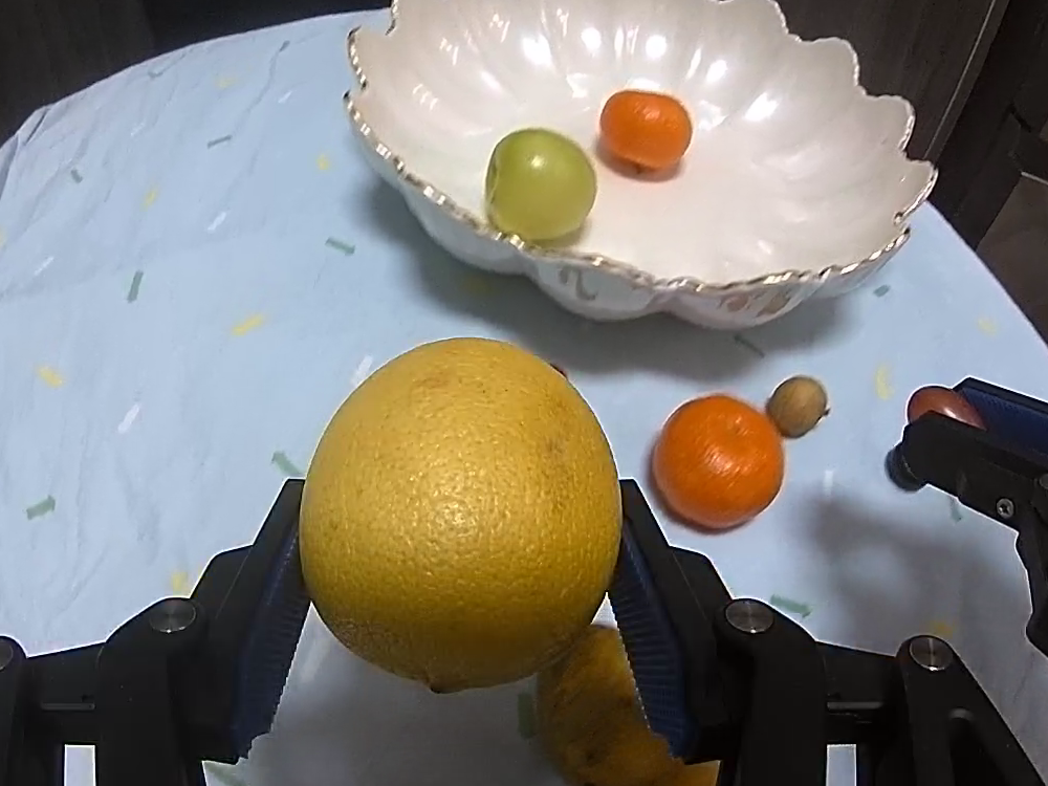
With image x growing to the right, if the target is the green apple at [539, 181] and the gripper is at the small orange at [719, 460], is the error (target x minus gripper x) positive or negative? negative
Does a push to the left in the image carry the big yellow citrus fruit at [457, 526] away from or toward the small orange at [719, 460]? away from
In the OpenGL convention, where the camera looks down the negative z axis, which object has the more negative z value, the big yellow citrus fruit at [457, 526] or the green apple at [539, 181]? the green apple
